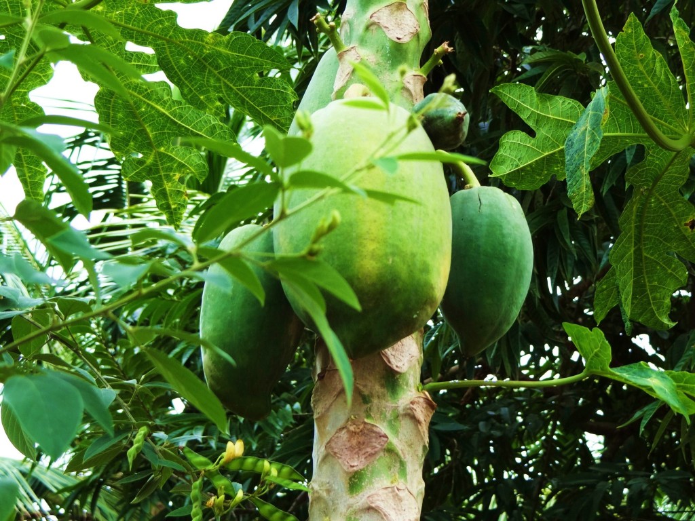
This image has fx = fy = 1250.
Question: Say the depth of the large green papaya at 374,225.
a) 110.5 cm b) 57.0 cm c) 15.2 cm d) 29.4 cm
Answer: a)

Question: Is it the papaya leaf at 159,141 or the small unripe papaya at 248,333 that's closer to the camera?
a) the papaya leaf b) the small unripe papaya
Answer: b)

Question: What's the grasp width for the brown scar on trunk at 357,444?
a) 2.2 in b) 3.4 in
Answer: a)

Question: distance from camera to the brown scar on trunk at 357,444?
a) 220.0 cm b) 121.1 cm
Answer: b)

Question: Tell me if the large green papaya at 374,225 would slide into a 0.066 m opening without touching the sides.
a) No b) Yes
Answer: a)

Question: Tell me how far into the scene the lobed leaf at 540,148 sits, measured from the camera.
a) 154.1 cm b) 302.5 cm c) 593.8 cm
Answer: a)

